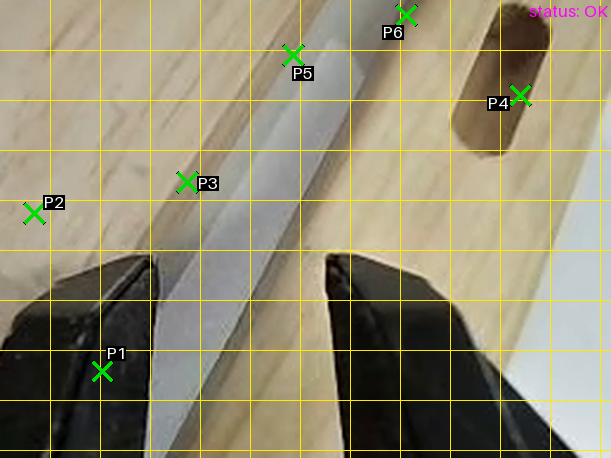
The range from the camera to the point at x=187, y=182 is 116 millimetres.
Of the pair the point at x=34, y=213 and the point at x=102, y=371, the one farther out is the point at x=34, y=213.
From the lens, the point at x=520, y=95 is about 131 millimetres away.
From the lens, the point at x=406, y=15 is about 129 millimetres away.
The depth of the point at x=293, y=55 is 134 millimetres.
